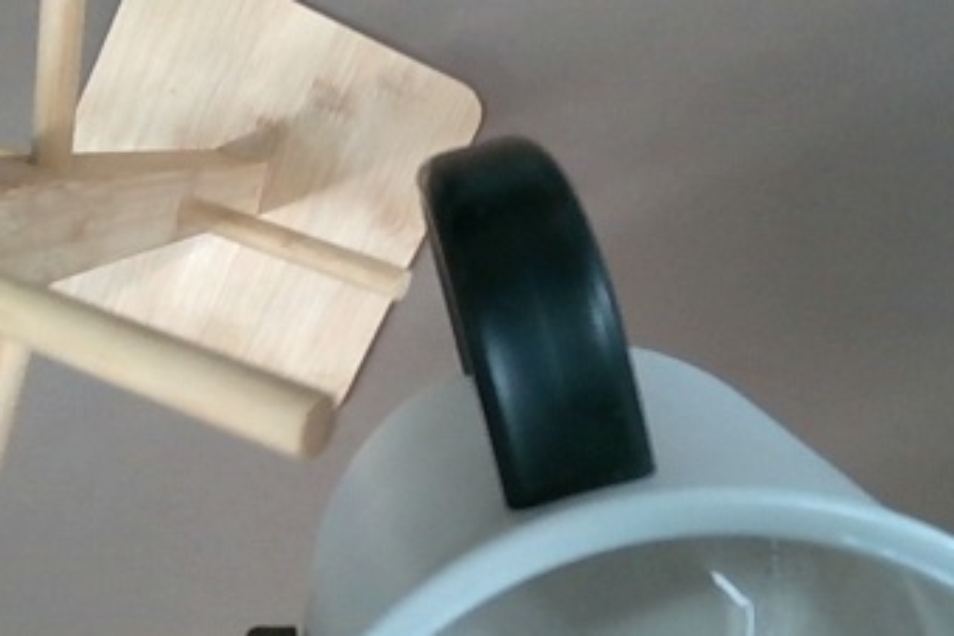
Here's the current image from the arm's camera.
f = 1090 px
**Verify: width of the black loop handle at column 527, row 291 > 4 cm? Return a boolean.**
False

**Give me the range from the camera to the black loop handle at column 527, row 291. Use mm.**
I'd say 111 mm.

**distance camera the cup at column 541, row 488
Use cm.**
I'd say 11.3 cm.

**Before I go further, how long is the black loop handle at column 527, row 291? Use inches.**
1.5 in.

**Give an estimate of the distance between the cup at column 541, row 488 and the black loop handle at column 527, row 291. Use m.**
Approximately 0.020 m.

